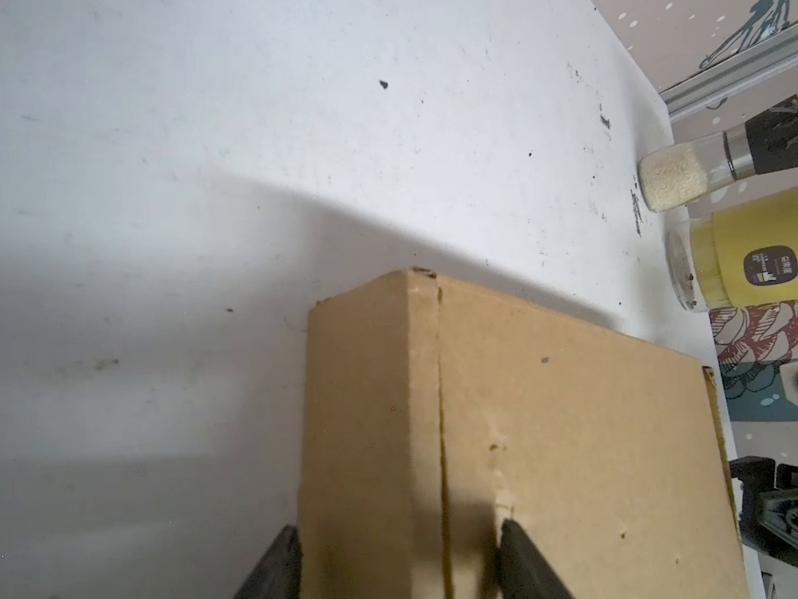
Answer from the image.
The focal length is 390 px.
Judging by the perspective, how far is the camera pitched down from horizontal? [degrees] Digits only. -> 45
